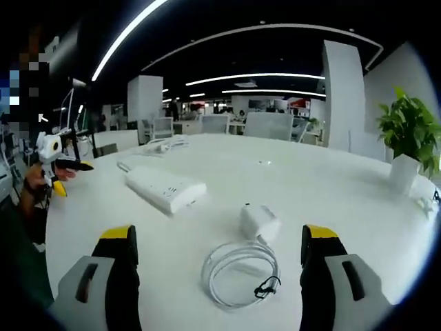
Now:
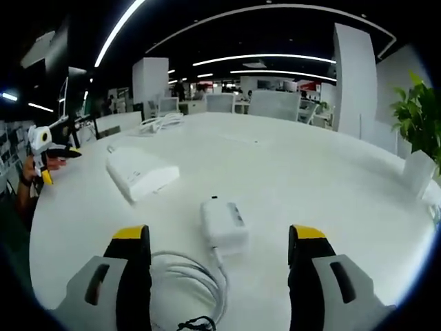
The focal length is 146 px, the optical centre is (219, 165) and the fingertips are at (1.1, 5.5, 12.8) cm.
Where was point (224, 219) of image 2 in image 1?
[263, 216]
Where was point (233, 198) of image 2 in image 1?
[262, 203]
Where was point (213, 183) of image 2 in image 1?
[237, 196]
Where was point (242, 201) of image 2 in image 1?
[269, 204]
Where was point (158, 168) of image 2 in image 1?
[192, 184]
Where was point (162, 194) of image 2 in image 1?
[195, 206]
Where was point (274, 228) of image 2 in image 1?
[291, 227]
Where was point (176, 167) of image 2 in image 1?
[203, 183]
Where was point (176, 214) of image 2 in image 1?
[215, 220]
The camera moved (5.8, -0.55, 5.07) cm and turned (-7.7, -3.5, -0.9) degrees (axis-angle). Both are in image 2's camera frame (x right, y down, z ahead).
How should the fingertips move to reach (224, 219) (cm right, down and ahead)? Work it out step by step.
Match in image 1: (263, 216)
Lens distortion: too large to triangulate
Estimated depth ≈ 11.7 cm
Right of the camera ≈ 0.4 cm
Down from the camera ≈ 4.6 cm
Offset = (right, down, depth) - fingertips = (0.4, 4.6, 11.7) - (1.1, 5.5, 12.8) = (-0.7, -0.9, -1.1) cm
Is that point where the fingertips would close? yes
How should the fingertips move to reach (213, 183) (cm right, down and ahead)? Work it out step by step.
Match in image 1: (237, 196)
Lens distortion: small
Corrected for the turn = (237, 196) rotated by (7.7, 3.5, 0.9) degrees = (245, 176)
Disparity in x = 245 - 213 = 32 px
Pixels from centre = 245 - 219 = 26 px
Depth = (focal length * move right - pixels from centre * move ahead) / disparity = (146 * 5.8 - 26 * 5.07) / 32 = (846.8 - 131.82) / 32 = 714.98 / 32 = 22.3 cm
Right of the camera = (x - centre x) * depth / focal length = (213 - 219) * 22.3 / 146 = -0.9 cm
Down from the camera = (y - centre y) * depth / focal length = (183 - 165) * 22.3 / 146 = 2.7 cm
Offset = (right, down, depth) - fingertips = (-0.9, 2.7, 22.3) - (1.1, 5.5, 12.8) = (-2.0, -2.8, 9.5) cm
Is that point where the fingertips would close? no
